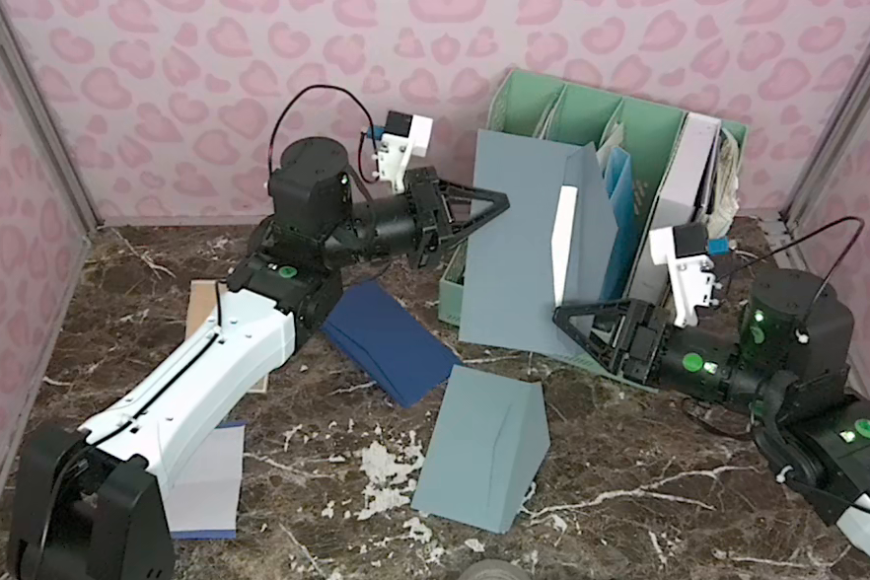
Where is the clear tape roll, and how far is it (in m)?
(503, 570), 0.827 m
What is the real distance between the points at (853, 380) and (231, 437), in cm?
88.7
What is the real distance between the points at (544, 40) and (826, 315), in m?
0.641
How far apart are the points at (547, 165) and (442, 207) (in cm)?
12.8
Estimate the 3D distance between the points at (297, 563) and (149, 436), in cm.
45.2
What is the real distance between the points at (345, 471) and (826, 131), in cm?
88.5
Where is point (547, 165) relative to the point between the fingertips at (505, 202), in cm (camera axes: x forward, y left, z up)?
1.8, -4.5, 3.9
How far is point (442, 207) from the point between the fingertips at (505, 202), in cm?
7.2
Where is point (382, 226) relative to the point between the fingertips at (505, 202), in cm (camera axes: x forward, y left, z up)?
-4.8, 11.9, -2.7
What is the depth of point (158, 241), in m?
1.217
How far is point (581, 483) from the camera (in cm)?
93.7
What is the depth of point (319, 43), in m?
1.032
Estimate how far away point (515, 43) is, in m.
1.041
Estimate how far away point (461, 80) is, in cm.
108.2
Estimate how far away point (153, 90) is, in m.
1.084
